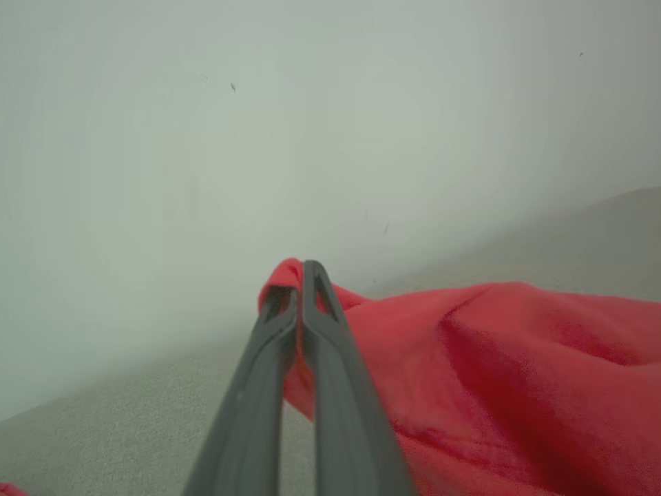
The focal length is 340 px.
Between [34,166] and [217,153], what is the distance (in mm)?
212

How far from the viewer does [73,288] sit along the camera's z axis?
0.403 metres

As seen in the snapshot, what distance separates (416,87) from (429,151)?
9.6 cm

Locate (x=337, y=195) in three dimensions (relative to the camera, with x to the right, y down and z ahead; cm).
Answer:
(1.1, -7.7, 50.5)

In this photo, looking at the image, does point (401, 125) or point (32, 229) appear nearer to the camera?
point (32, 229)

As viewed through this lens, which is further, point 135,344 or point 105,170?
point 135,344

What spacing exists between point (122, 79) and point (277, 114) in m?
0.184

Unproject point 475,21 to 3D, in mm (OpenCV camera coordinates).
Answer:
(205, -322, 495)

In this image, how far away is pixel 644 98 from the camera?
673 millimetres

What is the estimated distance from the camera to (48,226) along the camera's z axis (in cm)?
37.1

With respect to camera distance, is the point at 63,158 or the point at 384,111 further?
the point at 384,111

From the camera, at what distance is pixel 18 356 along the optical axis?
1.314 feet

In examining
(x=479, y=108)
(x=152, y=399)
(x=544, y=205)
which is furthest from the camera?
(x=544, y=205)

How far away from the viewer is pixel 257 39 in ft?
1.301

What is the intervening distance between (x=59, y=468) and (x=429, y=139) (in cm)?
58.8

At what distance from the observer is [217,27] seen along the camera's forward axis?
14.84 inches

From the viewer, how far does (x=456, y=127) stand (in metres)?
0.541

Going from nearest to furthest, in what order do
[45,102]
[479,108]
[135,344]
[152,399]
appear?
[152,399], [45,102], [135,344], [479,108]

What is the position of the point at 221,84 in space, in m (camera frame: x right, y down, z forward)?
(-0.132, -0.199, 0.397)

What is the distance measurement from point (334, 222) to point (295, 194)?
78 millimetres

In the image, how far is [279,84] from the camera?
422mm

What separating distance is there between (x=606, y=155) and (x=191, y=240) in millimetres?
789

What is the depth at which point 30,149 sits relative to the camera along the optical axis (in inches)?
13.37
